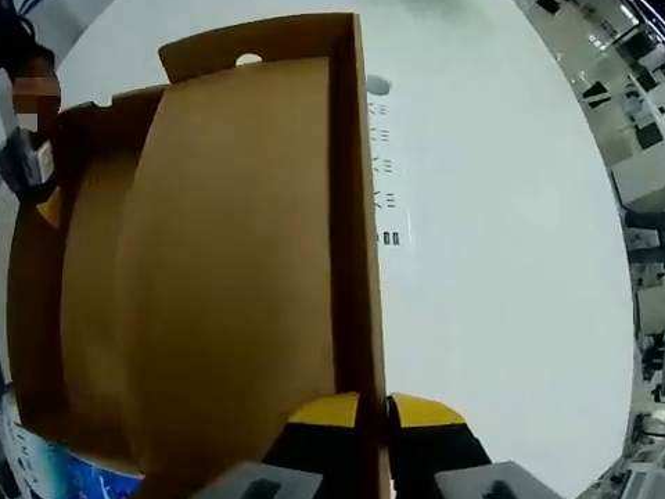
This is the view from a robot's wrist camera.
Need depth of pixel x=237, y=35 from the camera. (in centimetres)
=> 17.3 cm
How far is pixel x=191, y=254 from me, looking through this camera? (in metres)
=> 0.153 m
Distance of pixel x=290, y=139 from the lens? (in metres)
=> 0.174 m
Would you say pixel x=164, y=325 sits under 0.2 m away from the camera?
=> Yes
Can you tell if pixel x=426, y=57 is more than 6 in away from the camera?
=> Yes
